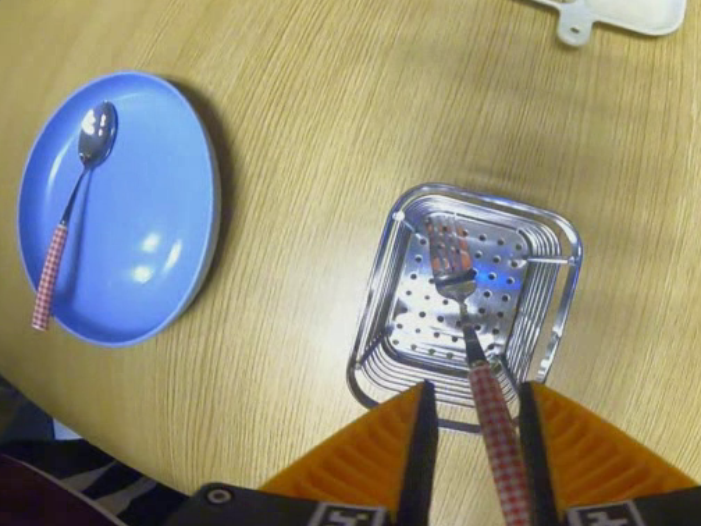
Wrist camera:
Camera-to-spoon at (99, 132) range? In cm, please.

Approximately 29.3cm.

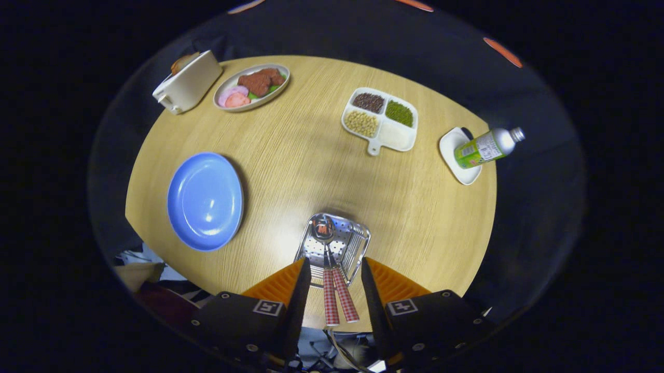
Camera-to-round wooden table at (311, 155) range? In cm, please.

Approximately 28.7cm.

